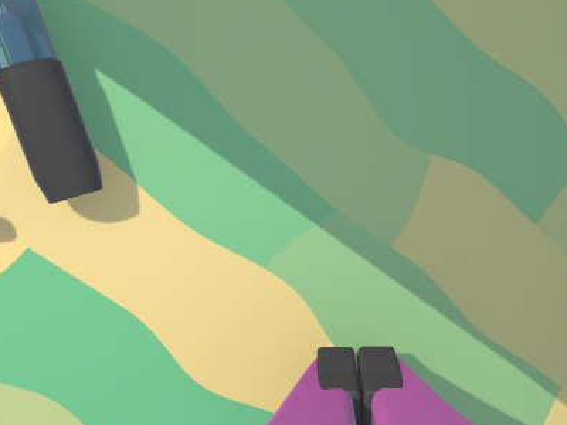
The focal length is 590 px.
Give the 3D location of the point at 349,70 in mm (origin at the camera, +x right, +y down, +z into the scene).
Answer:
(17, -36, 151)

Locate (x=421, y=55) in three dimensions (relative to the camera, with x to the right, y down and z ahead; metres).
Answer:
(0.036, -0.041, 0.154)

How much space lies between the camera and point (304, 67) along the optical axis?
14.9cm

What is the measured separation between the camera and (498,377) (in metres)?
0.167

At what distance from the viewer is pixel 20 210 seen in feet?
0.465

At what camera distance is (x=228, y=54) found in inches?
5.74

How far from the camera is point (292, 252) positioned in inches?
6.03

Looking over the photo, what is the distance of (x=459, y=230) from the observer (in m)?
0.160

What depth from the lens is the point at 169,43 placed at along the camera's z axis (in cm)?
14.3

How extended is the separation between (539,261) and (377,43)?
77 millimetres

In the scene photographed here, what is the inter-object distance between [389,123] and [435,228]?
0.103 ft

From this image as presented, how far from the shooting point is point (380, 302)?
15.8cm
